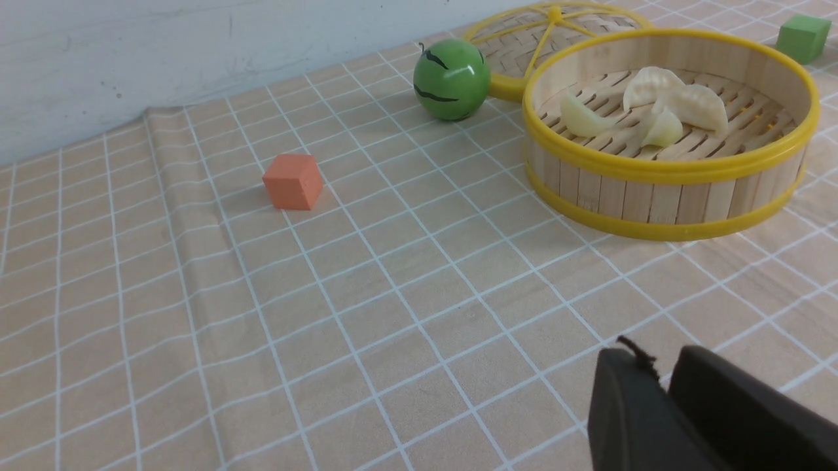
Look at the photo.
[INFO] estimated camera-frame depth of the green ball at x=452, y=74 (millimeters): 557
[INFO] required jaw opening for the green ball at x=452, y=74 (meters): 0.073
